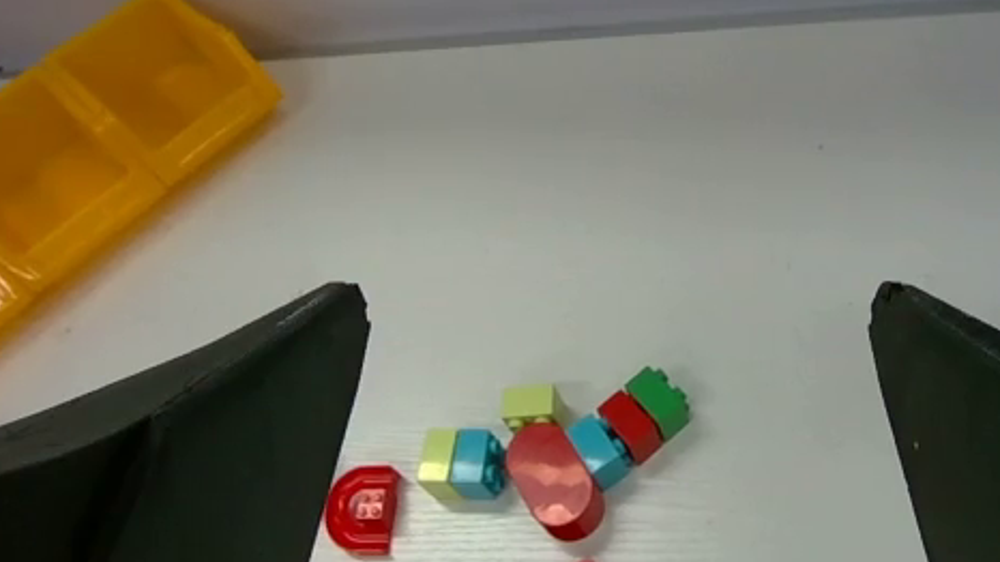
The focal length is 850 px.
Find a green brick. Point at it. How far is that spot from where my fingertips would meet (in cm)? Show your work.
Where the fingertips would meet: at (613, 301), depth: about 14.9 cm
Green brick: at (659, 400), depth: about 48.4 cm
Forward = object depth - fingertip depth = 48.4 - 14.9 = 33.5 cm
Right of the fingertips: about 2.7 cm
Down from the fingertips: about 10.3 cm
Straight-line distance = sqrt(forward^2 + right^2 + down^2) = sqrt(33.5^2 + 2.7^2 + 10.3^2) = 35.2 cm
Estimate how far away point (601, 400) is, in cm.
52.4
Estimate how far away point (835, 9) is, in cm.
70.4
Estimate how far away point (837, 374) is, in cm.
50.6
